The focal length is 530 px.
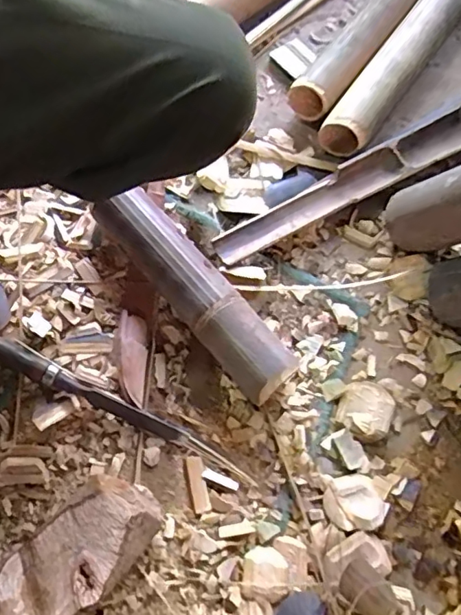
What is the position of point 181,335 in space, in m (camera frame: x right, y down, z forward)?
(-0.052, 0.028, 0.527)

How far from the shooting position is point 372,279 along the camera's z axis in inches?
22.20

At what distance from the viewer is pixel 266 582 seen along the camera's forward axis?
452 millimetres

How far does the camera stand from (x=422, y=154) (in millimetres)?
604

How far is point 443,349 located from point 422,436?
88 millimetres

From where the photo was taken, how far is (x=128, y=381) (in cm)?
50.5

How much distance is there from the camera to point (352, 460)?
497 millimetres

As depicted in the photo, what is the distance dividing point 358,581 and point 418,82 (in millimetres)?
540

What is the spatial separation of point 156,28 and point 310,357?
33.0 centimetres

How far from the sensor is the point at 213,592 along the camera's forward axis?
0.45m

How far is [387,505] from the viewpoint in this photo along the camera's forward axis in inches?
19.47

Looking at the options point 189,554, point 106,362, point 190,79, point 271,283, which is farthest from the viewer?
point 271,283

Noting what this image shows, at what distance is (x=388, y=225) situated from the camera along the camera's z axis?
0.58 m

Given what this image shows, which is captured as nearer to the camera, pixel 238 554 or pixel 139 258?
pixel 238 554

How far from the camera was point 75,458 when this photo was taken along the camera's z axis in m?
0.48

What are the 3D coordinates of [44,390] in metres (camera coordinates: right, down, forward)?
(-0.184, 0.082, 0.496)

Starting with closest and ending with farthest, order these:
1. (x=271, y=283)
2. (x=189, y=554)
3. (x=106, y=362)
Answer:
(x=189, y=554)
(x=106, y=362)
(x=271, y=283)

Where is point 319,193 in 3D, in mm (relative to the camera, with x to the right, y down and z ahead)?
(89, -120, 582)

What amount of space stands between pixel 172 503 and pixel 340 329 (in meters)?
0.24

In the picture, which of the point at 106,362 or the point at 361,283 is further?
the point at 361,283

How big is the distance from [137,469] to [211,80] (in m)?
0.34

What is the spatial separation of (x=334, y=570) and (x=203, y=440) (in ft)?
0.50

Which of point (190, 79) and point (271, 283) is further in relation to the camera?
point (271, 283)
